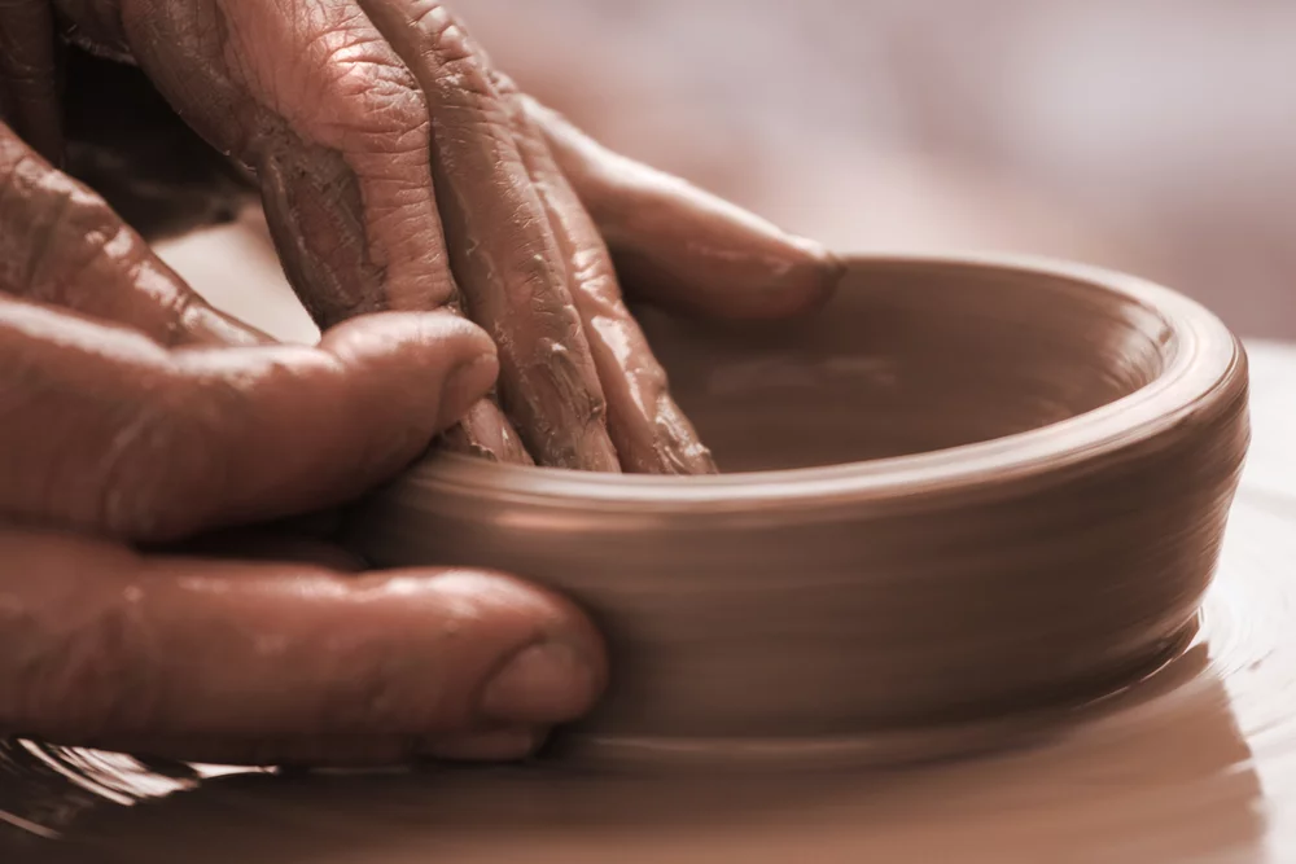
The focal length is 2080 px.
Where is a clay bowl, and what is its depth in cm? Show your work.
Pixel: (883, 511)
Opposite edges: (377, 562), (1246, 426)
Size in the image = √((1246 - 377)² + (562 - 426)²) = 880 px
Actual size ≈ 10.5 cm
Depth = focal length · actual size / size in the image = 2080 · 10.5 / 880 = 24.8 cm
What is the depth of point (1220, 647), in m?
0.279
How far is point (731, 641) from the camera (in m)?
0.240
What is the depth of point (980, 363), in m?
0.354
